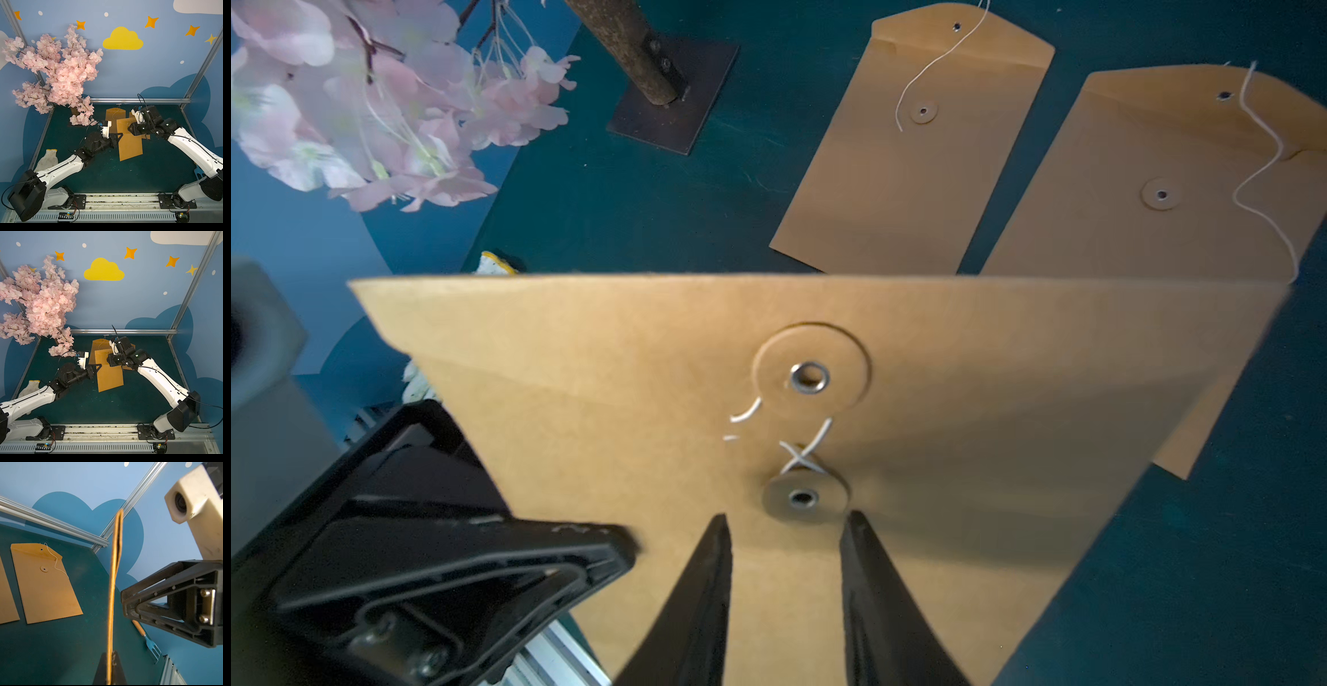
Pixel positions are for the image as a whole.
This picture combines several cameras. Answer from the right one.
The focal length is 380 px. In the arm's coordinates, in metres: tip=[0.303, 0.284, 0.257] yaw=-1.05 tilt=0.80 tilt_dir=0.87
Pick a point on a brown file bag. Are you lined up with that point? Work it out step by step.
Brown file bag: at (900, 178)
Going straight down, the gripper lands at: (794, 531)
Gap right in the image ~ 0.035 m
Gap up in the image ~ 0.246 m
Image right, in the arm's axes = (cos(yaw), sin(yaw)) = (cos(-1.05), sin(-1.05)) = (0.498, -0.867)
Image up, in the arm's axes = (-sin(yaw), cos(yaw)) = (0.867, 0.498)
Move = gap right * image right + gap up * image up = 0.035 * (0.498, -0.867) + 0.246 * (0.867, 0.498) = (0.231, 0.092) m
New position = tip + move = (0.303, 0.284) + (0.231, 0.092) = (0.534, 0.376) m
Distance to move = sqrt(0.231**2 + 0.092**2) = 0.249 m
Lined up (within 0.02 m)? 0.249 >= 0.02, so no
